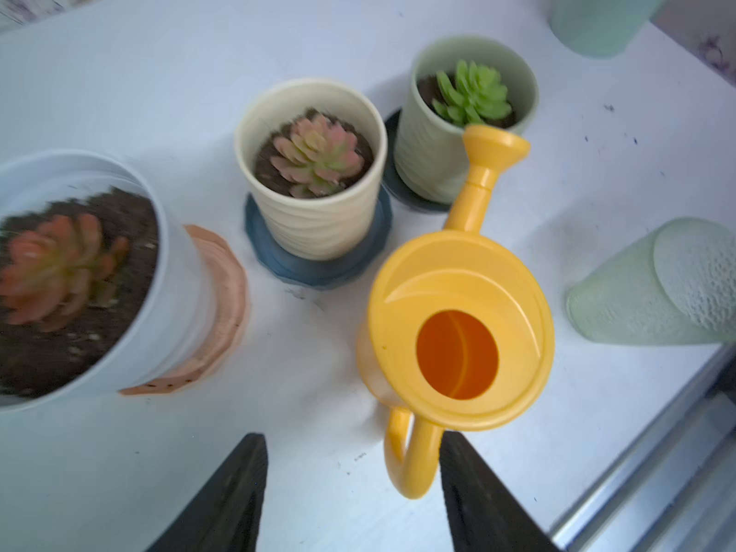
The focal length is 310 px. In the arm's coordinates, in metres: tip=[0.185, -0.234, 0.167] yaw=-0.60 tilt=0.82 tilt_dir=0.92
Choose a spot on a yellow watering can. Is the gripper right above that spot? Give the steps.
Yellow watering can: at (459, 324)
Where the gripper would land: (345, 414)
Offset right in the picture ≈ 0.058 m
Offset up in the picture ≈ 0.047 m
Picture right, in the arm's axes = (cos(yaw), sin(yaw)) = (cos(-0.60), sin(-0.60)) = (0.825, -0.565)
Picture up, in the arm's axes = (-sin(yaw), cos(yaw)) = (0.565, 0.825)
Move = offset right × picture right + offset up × picture up = 0.058 × (0.825, -0.565) + 0.047 × (0.565, 0.825) = (0.074, 0.006) m
New position = tip + move = (0.185, -0.234) + (0.074, 0.006) = (0.259, -0.228) m
Length of the move = √(0.074² + 0.006²) = 0.074 m
Lined up (within 0.02 m)? 0.074 ≥ 0.02, so no
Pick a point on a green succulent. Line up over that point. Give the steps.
Green succulent: at (472, 94)
Where the gripper would land: (345, 414)
Offset right in the picture ≈ 0.095 m
Offset up in the picture ≈ 0.220 m
Picture right, in the arm's axes = (cos(yaw), sin(yaw)) = (cos(-0.60), sin(-0.60)) = (0.825, -0.565)
Picture up, in the arm's axes = (-sin(yaw), cos(yaw)) = (0.565, 0.825)
Move = offset right × picture right + offset up × picture up = 0.095 × (0.825, -0.565) + 0.220 × (0.565, 0.825) = (0.203, 0.128) m
New position = tip + move = (0.185, -0.234) + (0.203, 0.128) = (0.388, -0.106) m
Length of the move = √(0.203² + 0.128²) = 0.240 m
Lined up before moving (within 0.02 m)? 0.240 ≥ 0.02, so no
